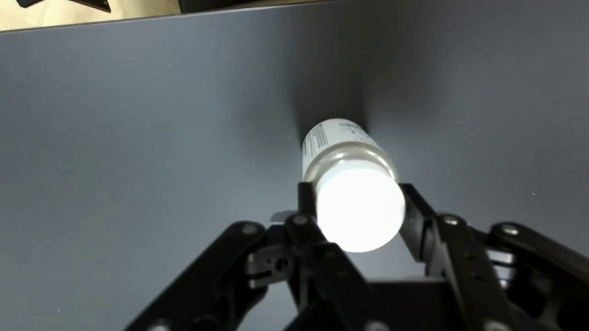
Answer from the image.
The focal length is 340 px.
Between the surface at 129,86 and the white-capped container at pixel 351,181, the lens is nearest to the white-capped container at pixel 351,181.
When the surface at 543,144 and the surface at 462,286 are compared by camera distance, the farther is the surface at 543,144.
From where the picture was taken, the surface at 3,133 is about 249 millimetres away.
